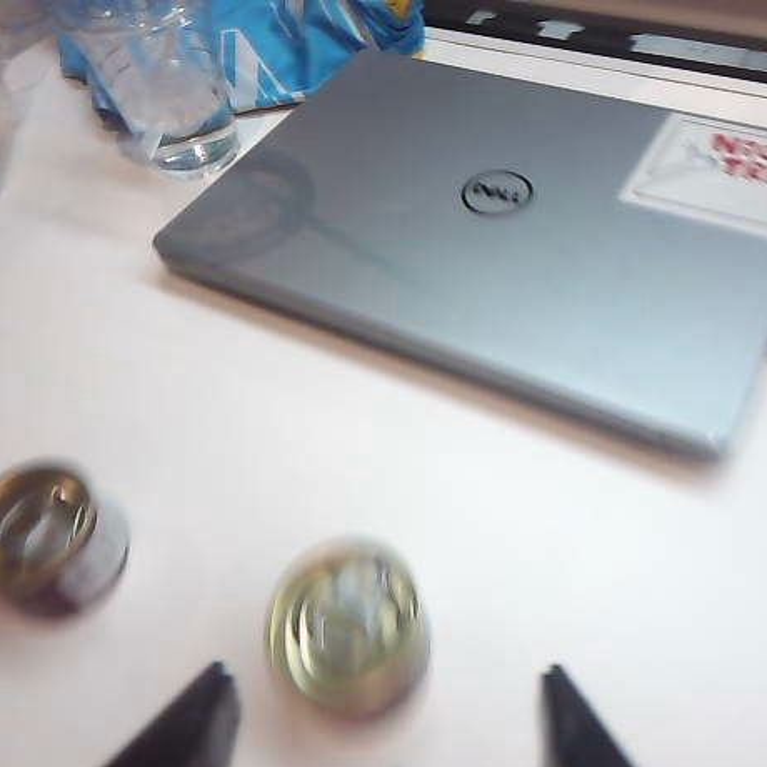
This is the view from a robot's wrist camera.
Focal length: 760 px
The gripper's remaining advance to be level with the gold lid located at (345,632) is 11.3 centimetres.
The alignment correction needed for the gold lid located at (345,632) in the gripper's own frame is 3.2 centimetres to the left and 11.8 centimetres down.
